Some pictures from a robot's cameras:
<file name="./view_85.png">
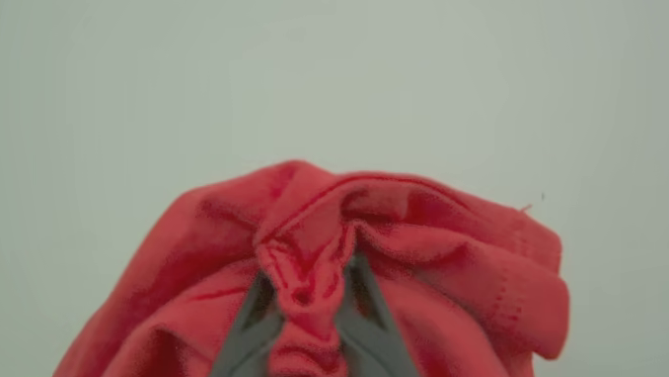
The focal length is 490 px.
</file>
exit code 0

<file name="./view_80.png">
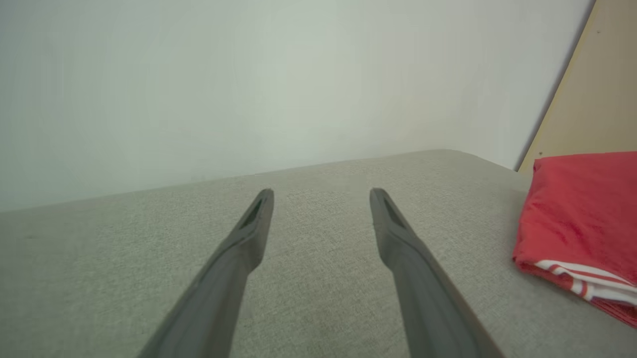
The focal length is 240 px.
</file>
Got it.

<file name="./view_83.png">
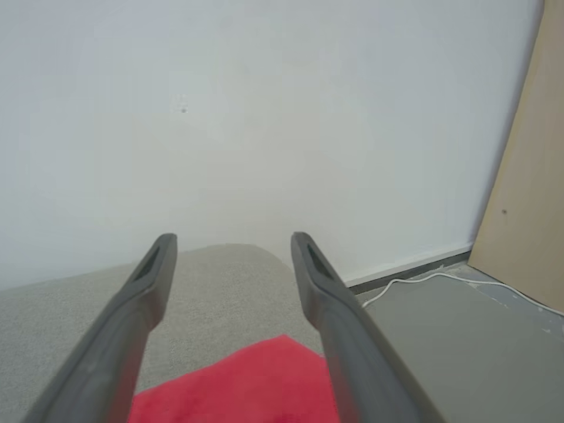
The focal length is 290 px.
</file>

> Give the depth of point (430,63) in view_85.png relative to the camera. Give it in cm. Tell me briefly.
Estimated at 48.5cm.
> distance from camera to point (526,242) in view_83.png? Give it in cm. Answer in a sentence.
I'd estimate 78.1cm.
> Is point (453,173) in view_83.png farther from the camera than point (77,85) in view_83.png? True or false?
true
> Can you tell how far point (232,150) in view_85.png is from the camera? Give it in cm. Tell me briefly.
Maybe 51.2cm.
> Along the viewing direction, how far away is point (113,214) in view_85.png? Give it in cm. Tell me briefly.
53.1cm.
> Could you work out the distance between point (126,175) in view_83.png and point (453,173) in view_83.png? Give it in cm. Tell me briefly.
Looks like 75.5cm.
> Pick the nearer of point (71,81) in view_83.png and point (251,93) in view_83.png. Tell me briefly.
Point (71,81) in view_83.png.
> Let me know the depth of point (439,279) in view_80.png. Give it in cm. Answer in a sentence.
I'd estimate 6.4cm.
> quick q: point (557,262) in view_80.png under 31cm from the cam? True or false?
true
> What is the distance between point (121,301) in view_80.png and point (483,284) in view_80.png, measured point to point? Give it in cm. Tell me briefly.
Somewhere around 23.5cm.
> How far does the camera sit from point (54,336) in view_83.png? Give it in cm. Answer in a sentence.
It's 23.3cm away.
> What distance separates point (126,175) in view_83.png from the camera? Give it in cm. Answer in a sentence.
That's 44.5cm.
